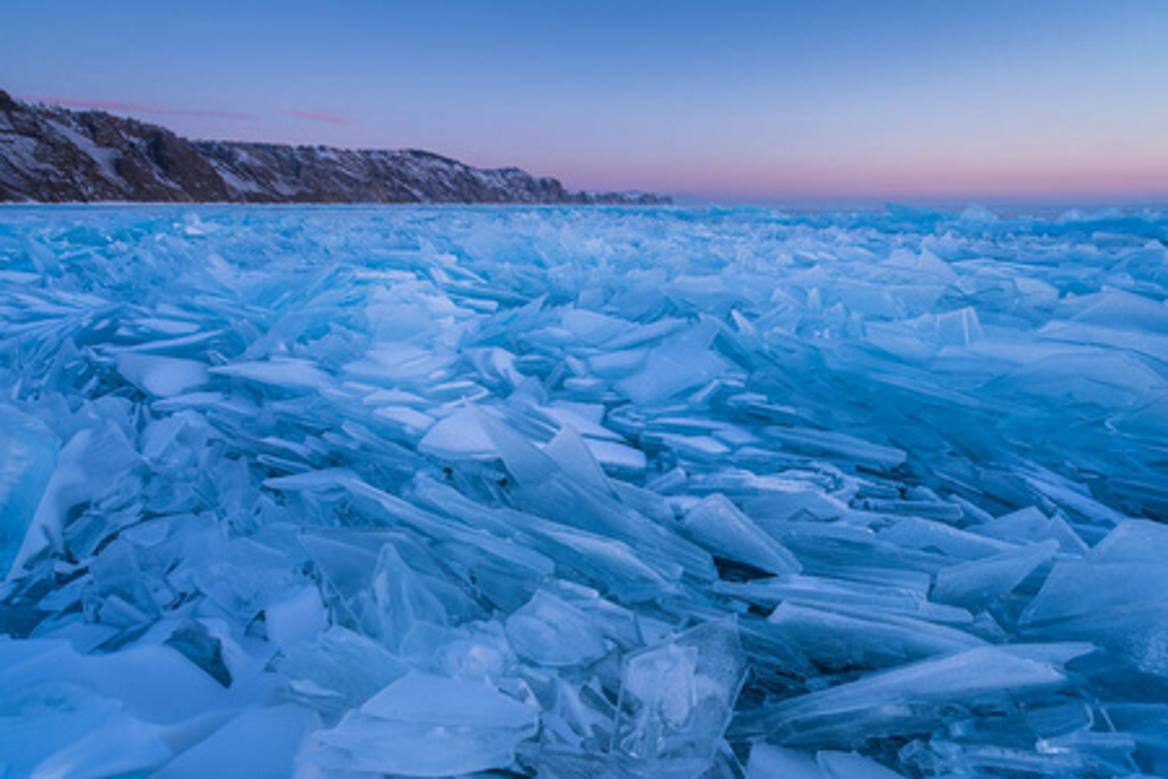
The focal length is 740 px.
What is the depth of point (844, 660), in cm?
177.8
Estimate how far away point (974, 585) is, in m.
1.921
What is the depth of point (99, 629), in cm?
213.2
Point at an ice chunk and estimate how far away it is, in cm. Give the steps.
Location: (912, 694)
Endpoints: (746, 730), (1091, 647)
Size in the image = √((1091 − 746)² + (730 − 647)²) = 355 px
Real size ≈ 75.0 cm
Distance = focal length × real size / size in the image = 740 × 75.0 / 355 = 156.3 cm
